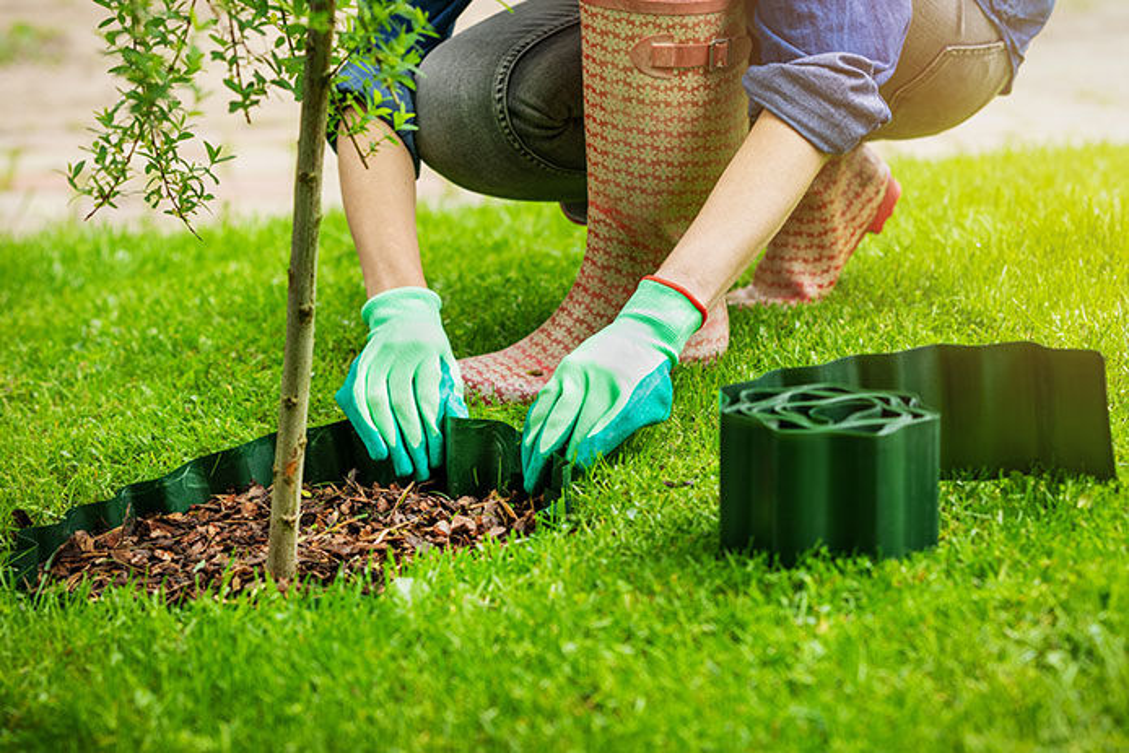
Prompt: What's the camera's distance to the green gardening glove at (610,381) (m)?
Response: 1.608 meters.

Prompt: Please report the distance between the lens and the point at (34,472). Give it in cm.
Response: 174.8 centimeters.

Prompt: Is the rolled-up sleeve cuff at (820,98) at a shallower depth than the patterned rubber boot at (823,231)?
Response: Yes.

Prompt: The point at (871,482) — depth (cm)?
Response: 134.0 centimeters.

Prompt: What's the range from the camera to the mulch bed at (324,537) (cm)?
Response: 155.3 centimeters.

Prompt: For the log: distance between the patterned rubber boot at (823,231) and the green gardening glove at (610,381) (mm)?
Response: 488 millimeters.

